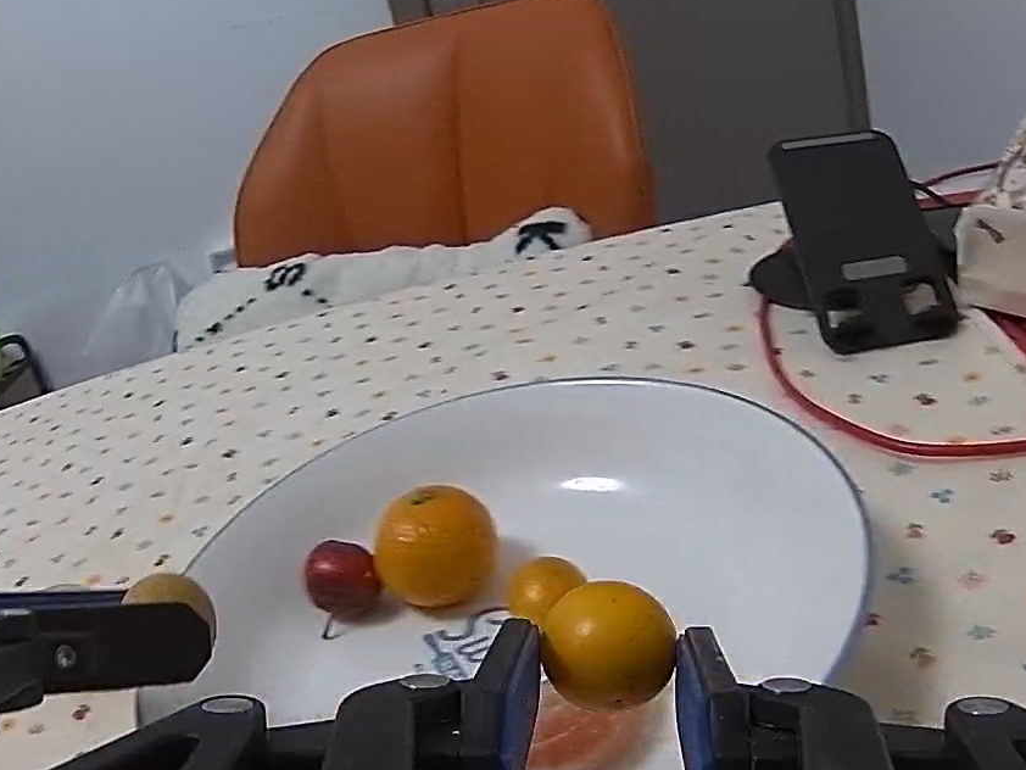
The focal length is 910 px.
A sideways reach starts at the tiny orange fruit at (603,635) and ends at the small orange at (435,547). Which image direction is that, right or left?
=> left
Using pixel coordinates with the origin at the top-left corner, does the tiny orange fruit at (603,635) have a smaller x value than the small orange at (435,547)?
=> no
Suppose a cable pulls the small orange at (435,547) and the tiny orange fruit at (603,635) toward the lens at the same speed. Does the small orange at (435,547) arrive first?
=> no
